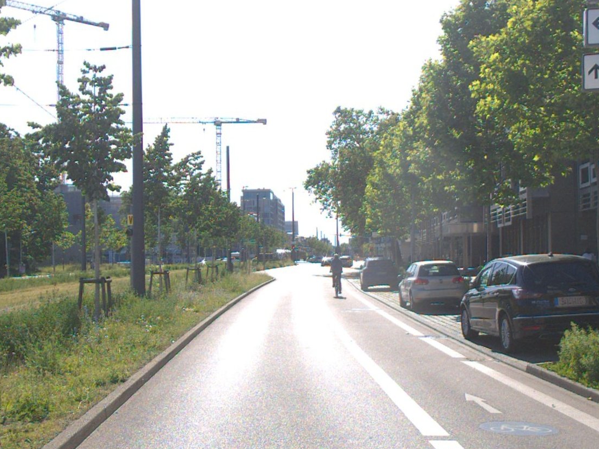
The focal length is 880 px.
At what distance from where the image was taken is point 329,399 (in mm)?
9939

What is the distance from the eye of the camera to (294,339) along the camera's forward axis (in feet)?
56.8

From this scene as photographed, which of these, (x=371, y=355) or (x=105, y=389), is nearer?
(x=105, y=389)

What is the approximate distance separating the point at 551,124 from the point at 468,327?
4.78 meters

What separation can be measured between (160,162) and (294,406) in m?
21.3

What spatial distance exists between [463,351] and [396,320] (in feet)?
23.7

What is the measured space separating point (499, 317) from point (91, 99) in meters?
9.73

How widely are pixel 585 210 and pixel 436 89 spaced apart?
59.8 feet

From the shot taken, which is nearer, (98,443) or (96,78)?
(98,443)

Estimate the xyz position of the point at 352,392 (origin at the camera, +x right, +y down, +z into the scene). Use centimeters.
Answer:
(64, 193, 1056)

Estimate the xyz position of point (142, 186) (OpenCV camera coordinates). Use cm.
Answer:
(-541, -125, 3029)

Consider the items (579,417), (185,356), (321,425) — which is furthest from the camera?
(185,356)

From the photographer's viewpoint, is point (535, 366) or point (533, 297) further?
point (533, 297)

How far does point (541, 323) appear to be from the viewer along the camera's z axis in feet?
49.0

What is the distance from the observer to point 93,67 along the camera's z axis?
1931 cm

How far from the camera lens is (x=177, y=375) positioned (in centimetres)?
1184

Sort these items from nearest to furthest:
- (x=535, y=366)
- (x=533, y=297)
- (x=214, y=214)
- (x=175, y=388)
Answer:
(x=175, y=388) → (x=535, y=366) → (x=533, y=297) → (x=214, y=214)

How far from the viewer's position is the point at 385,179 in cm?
4949

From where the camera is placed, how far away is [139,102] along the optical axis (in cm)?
2473

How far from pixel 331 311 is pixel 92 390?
17808 mm

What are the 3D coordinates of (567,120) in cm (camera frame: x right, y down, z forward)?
(583, -215, 1933)

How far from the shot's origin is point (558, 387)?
450 inches

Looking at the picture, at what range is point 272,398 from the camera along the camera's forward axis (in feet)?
33.0
